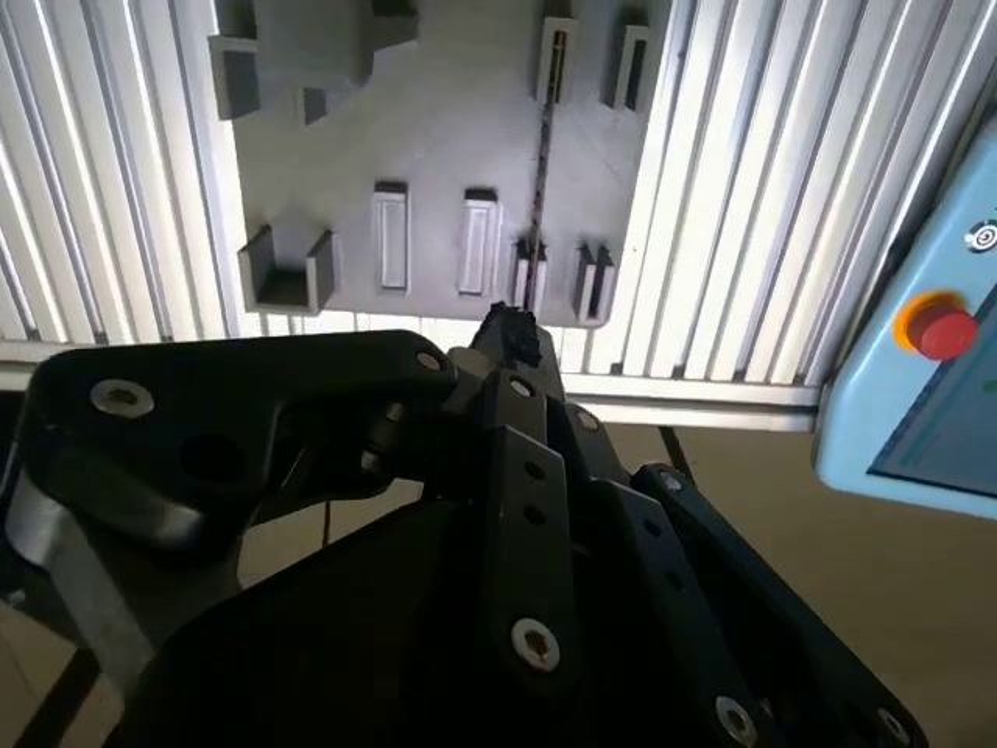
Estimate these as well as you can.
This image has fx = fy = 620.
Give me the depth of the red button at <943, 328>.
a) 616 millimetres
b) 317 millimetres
b
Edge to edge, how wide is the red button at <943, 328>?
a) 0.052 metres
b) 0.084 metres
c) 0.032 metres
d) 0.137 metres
c
